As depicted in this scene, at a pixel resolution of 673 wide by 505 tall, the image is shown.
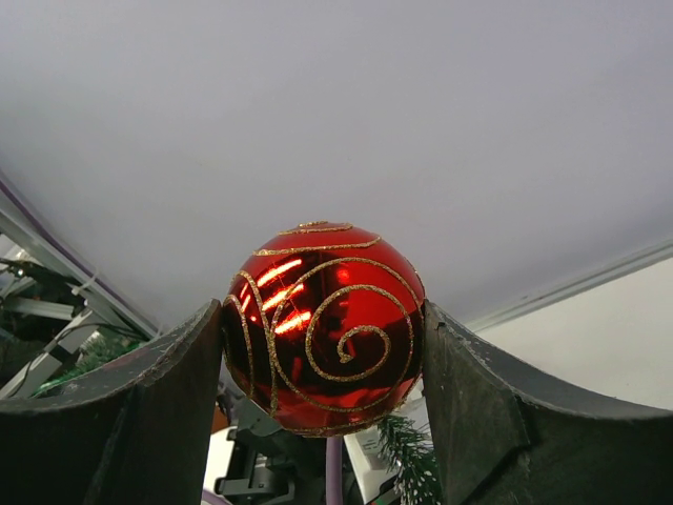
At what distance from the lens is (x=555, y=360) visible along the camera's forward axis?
550 millimetres

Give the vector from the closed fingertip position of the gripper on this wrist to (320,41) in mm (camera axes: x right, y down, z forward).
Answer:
(-14, -255, 300)

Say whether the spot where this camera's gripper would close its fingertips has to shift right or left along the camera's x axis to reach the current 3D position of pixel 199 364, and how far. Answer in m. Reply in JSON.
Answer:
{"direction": "left", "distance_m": 0.031}

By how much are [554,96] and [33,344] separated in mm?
3001

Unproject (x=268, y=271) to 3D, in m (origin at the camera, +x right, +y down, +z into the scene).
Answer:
(-0.021, 0.005, 0.128)

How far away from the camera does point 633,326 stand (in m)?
0.529

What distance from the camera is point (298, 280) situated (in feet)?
0.408

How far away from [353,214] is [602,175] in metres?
0.350

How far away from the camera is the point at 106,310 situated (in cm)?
63.9

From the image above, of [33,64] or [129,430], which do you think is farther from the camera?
[33,64]

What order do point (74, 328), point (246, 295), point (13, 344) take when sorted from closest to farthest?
point (246, 295) → point (74, 328) → point (13, 344)

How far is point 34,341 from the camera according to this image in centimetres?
254.9

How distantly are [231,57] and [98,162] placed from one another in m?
0.223

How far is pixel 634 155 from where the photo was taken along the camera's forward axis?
553 millimetres

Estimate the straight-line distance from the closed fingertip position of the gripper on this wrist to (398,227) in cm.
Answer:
46.9

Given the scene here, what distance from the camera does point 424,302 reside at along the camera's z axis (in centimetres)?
13.8

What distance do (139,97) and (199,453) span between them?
479mm

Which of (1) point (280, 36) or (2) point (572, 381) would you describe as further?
(2) point (572, 381)

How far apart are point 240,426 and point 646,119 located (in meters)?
0.599

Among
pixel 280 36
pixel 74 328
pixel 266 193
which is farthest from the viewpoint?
pixel 74 328

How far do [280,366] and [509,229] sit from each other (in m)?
0.572

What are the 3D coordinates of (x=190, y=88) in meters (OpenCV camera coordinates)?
(-0.168, -0.192, 0.471)

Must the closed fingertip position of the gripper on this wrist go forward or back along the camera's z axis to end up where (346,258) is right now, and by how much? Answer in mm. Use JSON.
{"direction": "back", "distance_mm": 20}

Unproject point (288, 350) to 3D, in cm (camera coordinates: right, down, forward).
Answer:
(-1.4, 2.8, 12.1)

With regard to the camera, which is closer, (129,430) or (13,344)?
(129,430)

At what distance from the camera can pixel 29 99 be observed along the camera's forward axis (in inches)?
18.53

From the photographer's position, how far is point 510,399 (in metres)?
0.070
